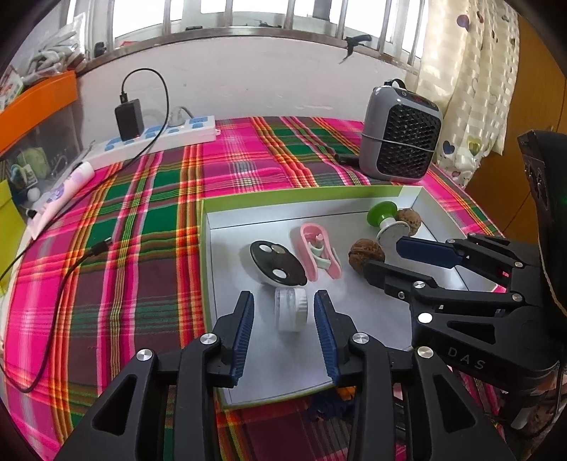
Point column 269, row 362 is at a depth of 119 millimeters.
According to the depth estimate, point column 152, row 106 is 360 millimeters from the camera.
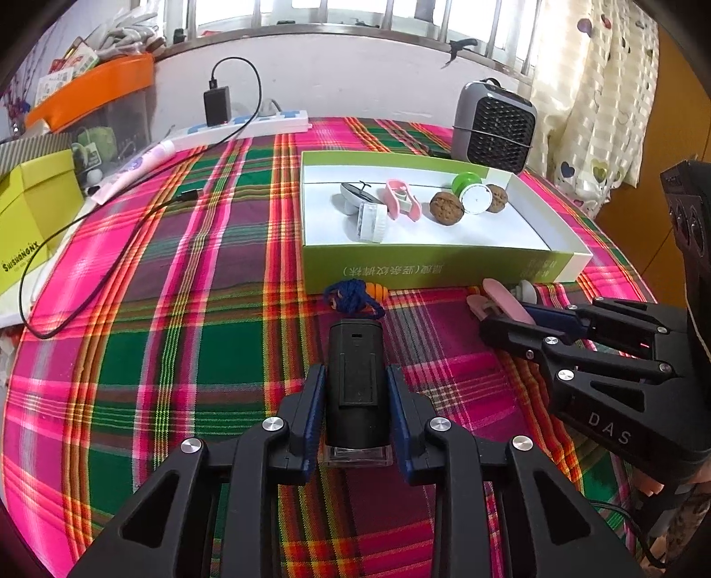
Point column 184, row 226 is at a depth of 197 millimeters.
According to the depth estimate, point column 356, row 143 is 346 millimeters from the camera.
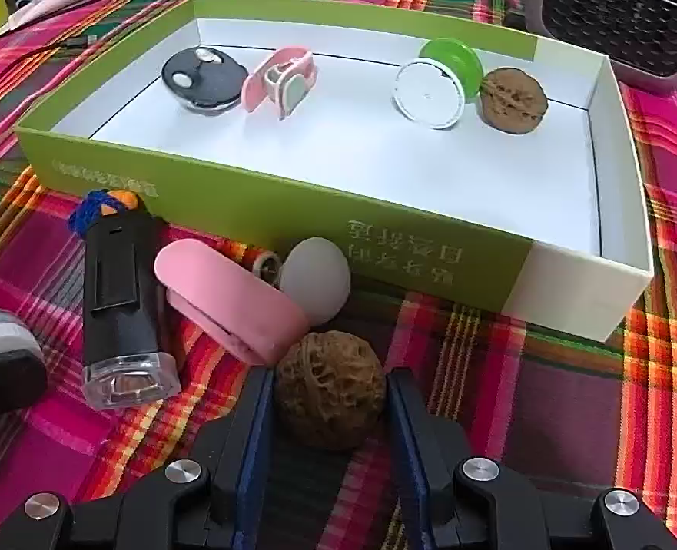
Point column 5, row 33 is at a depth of 347 millimeters.
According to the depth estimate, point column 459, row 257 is 128 millimeters from the camera.
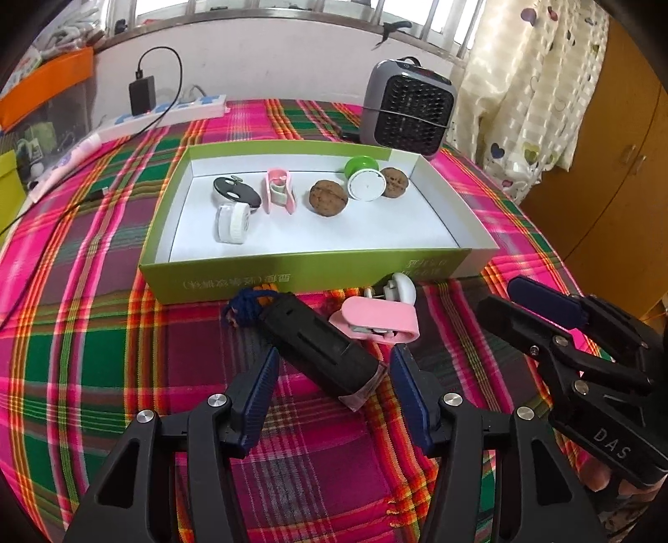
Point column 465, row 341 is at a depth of 157 millimeters.
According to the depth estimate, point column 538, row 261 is 245 millimeters from the camera.
